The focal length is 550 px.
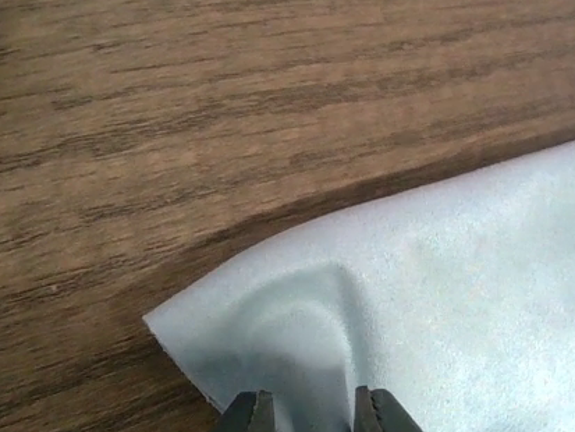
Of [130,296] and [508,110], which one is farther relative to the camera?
[508,110]

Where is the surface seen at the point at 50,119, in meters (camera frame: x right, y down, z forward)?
(-0.042, -0.017, 0.098)

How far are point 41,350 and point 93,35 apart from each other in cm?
5.7

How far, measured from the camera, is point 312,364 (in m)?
0.098

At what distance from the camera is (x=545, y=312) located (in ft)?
0.396

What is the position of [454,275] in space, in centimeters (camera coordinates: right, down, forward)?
(3.5, 1.2, 11.2)

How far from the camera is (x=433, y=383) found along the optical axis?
0.108 meters

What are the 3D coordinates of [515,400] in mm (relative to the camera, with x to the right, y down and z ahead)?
(49, 40, 115)

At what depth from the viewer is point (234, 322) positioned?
0.311 feet

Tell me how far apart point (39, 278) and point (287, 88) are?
60mm

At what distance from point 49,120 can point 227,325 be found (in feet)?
0.156

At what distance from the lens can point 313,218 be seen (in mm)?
111

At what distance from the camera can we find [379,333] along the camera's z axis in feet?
0.341

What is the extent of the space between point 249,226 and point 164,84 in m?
0.032

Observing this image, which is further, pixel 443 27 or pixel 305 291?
pixel 443 27

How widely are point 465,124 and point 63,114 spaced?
0.087m

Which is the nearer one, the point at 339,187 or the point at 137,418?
the point at 137,418

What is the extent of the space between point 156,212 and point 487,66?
0.089 m

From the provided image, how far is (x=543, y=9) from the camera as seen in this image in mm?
145

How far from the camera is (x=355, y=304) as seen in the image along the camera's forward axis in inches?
4.02

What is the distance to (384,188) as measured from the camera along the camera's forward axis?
117mm
